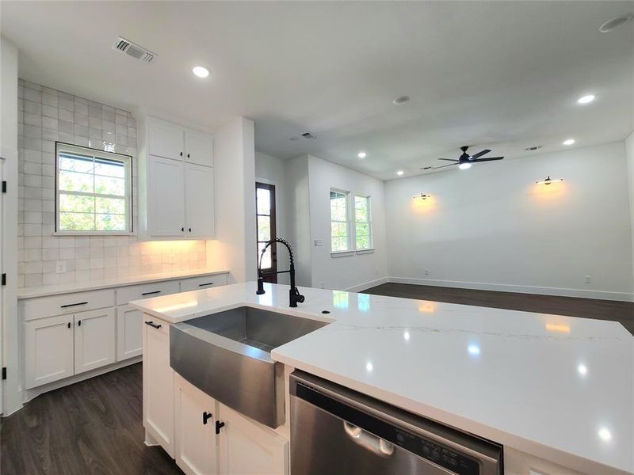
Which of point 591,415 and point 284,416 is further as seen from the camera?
point 284,416

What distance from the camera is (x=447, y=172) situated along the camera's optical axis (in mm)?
6551

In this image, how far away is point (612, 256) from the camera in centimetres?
484

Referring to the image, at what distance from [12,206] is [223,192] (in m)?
1.99

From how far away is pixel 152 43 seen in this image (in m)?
2.16

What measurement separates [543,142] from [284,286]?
545 centimetres

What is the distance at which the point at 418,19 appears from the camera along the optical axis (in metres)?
2.02

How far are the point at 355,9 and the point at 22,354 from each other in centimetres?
377

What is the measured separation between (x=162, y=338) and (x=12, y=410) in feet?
5.89

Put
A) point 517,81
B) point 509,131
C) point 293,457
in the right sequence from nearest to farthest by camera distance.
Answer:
point 293,457, point 517,81, point 509,131

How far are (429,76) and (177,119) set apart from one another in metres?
3.03

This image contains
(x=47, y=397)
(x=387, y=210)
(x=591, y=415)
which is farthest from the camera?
(x=387, y=210)

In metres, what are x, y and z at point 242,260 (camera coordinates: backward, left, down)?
(-3.46, 0.98, 0.30)

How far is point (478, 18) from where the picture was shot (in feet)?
6.66

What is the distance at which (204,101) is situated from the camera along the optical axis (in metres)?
3.06

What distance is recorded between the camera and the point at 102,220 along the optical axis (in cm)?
307

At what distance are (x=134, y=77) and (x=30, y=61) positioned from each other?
0.78 meters

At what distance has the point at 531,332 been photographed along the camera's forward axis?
1044 millimetres

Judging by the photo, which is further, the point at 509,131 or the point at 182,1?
the point at 509,131

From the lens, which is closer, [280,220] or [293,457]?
[293,457]

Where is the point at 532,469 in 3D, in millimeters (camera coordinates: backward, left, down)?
(-544, -445, 478)

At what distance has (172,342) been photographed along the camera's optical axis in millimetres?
1373

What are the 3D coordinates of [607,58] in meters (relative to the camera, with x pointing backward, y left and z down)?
(-2.53, -2.78, -1.71)
